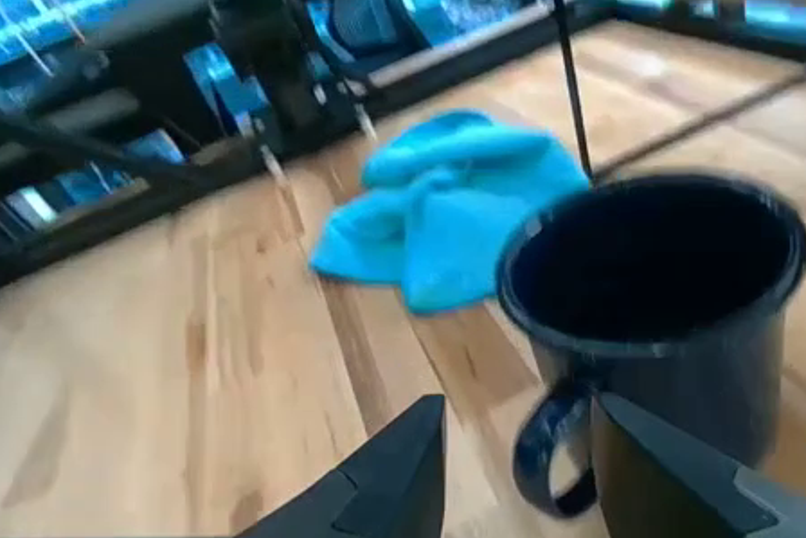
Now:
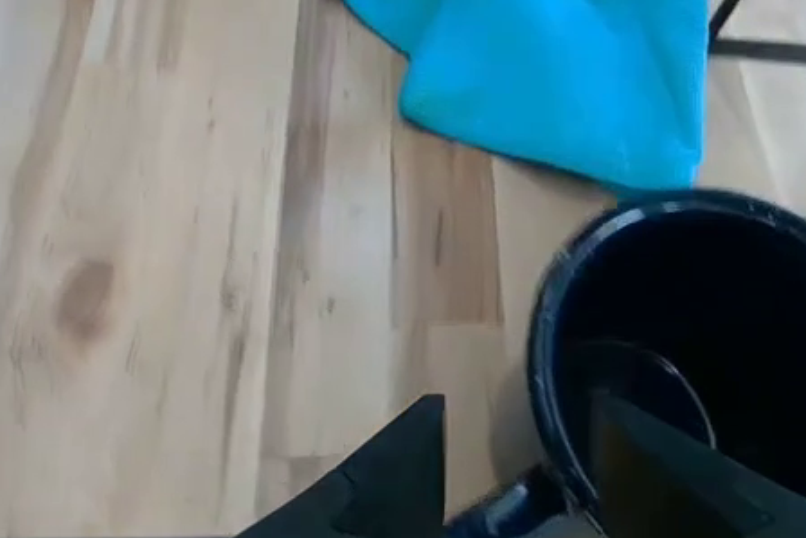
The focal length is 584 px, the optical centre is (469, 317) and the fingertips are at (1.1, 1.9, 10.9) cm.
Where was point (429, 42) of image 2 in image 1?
[409, 264]
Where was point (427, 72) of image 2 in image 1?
[416, 279]
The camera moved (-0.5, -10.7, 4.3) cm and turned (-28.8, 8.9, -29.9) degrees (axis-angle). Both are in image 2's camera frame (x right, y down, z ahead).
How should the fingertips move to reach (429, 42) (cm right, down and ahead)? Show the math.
Same point in image 1: (409, 264)
Lens distortion: small
Corrected for the turn = (409, 264) rotated by (28.8, -8.9, 29.9) degrees = (427, -127)
Shift in y = -127 - 42 = -169 px
Pixels from centre = -127 - 317 = -444 px
Depth = (focal length · move down - pixels from centre · move ahead) / shift = (584 · (-10.7) - (-444) · 4.3) / (-169) = (-6248.8 - (-1909.2)) / (-169) = -4339.6 / (-169) = 25.7 cm
Right of the camera = (x - centre x) · depth / focal length = (429 - 469) · 25.7 / 584 = -1.8 cm
Down from the camera = (y - centre y) · depth / focal length = (42 - 317) · 25.7 / 584 = -12.1 cm
Offset = (right, down, depth) - fingertips = (-1.8, -12.1, 25.7) - (1.1, 1.9, 10.9) = (-2.9, -14.0, 14.8) cm
If I closed now, would that point be between the fingertips? no
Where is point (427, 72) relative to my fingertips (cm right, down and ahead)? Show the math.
Same point in image 1: (416, 279)
Lens distortion: small
Corrected for the turn = (416, 279) rotated by (28.8, -8.9, 29.9) degrees = (426, -102)
Shift in y = -102 - 72 = -174 px
Pixels from centre = -102 - 317 = -419 px
Depth = (focal length · move down - pixels from centre · move ahead) / shift = (584 · (-10.7) - (-419) · 4.3) / (-174) = (-6248.8 - (-1801.7)) / (-174) = -4447.1 / (-174) = 25.6 cm
Right of the camera = (x - centre x) · depth / focal length = (427 - 469) · 25.6 / 584 = -1.8 cm
Down from the camera = (y - centre y) · depth / focal length = (72 - 317) · 25.6 / 584 = -10.7 cm
Offset = (right, down, depth) - fingertips = (-1.8, -10.7, 25.6) - (1.1, 1.9, 10.9) = (-2.9, -12.6, 14.7) cm
If I closed now, would that point be between the fingertips? no
